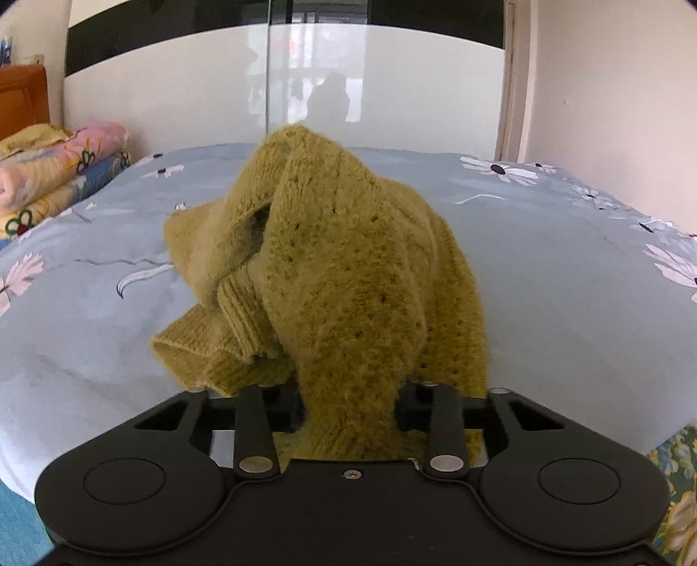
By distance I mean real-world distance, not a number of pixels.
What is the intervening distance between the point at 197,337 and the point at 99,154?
3.139 ft

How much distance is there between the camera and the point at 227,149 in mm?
858

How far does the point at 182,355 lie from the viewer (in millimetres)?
185

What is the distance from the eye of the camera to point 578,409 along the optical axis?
14.4cm

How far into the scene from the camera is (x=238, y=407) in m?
0.08

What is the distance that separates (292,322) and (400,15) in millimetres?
1439

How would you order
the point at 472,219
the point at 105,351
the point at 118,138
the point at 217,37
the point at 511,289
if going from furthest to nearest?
the point at 217,37
the point at 118,138
the point at 472,219
the point at 511,289
the point at 105,351

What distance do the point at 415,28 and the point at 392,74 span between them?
0.25 metres

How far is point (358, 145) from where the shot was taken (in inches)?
49.49

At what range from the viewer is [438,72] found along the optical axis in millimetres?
1110

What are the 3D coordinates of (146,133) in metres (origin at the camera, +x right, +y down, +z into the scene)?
(-0.894, -0.676, 1.066)

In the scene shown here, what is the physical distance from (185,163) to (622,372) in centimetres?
95.5

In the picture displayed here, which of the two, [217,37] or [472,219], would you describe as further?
[217,37]

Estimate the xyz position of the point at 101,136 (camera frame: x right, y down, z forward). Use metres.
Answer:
(-0.806, -0.492, 0.713)

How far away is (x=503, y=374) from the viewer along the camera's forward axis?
0.17 m

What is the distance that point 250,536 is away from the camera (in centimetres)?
4.0

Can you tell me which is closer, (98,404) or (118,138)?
(98,404)

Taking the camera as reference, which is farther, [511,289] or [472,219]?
[472,219]

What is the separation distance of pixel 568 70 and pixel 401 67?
185.1cm

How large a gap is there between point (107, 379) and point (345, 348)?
16.6cm

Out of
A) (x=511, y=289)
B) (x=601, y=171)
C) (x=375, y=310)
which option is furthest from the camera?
(x=601, y=171)

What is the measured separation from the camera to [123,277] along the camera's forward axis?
0.26 metres

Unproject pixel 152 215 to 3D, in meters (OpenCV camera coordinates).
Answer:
(-0.294, -0.110, 0.399)
